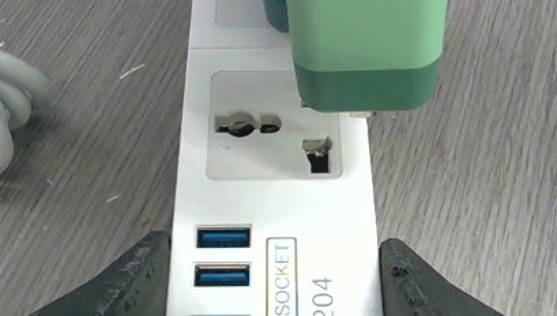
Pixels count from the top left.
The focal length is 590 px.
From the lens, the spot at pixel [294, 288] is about 13.1 centimeters away.
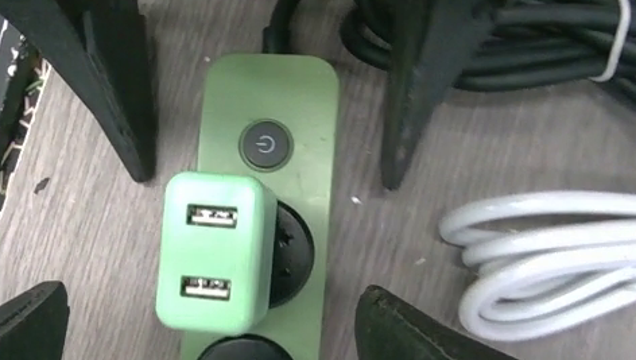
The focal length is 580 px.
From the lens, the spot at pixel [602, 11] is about 21.3 centimeters away.
